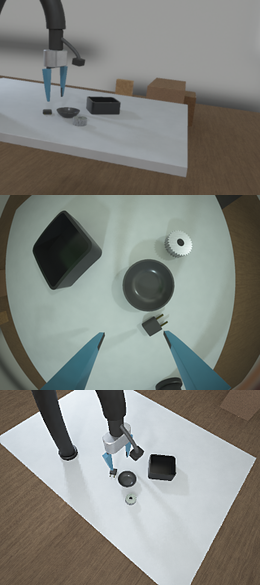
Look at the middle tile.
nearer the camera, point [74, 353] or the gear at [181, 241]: gear at [181, 241]
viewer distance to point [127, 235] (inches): 7.0
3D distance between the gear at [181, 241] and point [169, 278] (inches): 3.0
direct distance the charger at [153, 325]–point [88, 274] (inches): 6.3
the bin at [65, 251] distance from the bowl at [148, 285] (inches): 7.5
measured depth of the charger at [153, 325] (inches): 7.4
